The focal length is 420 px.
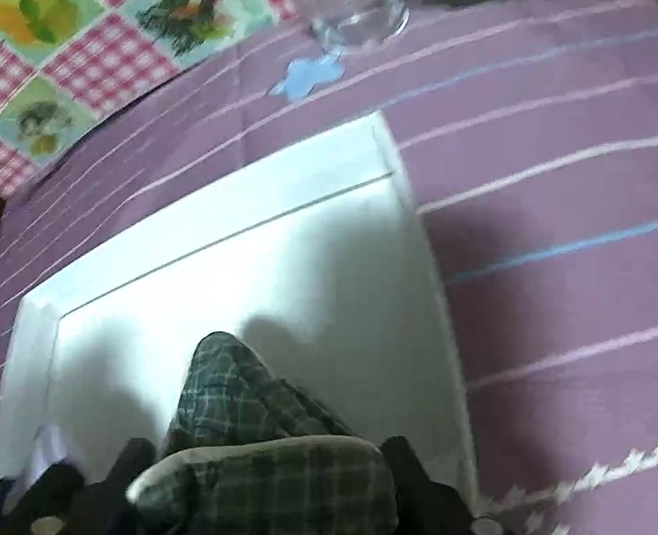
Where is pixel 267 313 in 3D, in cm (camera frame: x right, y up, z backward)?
(-2.9, -2.2, -19.7)

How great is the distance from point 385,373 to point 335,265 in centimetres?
5.8

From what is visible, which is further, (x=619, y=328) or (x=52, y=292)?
(x=52, y=292)

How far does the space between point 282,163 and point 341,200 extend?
0.036 m

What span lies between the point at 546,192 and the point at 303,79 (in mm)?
206

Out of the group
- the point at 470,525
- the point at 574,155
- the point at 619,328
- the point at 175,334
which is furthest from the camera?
the point at 175,334

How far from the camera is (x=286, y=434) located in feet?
0.319

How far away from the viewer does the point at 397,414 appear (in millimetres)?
147

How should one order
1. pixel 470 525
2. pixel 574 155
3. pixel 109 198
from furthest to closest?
pixel 109 198 → pixel 574 155 → pixel 470 525

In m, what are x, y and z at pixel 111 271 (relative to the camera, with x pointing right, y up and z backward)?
(-0.139, 0.001, -0.246)

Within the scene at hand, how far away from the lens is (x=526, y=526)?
108 millimetres

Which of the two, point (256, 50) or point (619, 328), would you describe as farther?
point (256, 50)

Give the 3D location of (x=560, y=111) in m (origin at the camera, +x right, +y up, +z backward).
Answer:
(0.124, 0.087, -0.188)

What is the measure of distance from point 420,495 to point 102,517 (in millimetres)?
71

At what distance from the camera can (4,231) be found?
1.653 feet

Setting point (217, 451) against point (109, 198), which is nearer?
point (217, 451)

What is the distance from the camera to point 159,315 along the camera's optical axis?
22.9 cm

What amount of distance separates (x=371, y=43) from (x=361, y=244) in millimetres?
189

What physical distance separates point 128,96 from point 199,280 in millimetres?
337

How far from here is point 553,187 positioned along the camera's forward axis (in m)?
0.169

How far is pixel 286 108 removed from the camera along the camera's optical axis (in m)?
0.290

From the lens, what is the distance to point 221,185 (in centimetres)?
20.2

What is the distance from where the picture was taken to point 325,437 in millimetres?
92
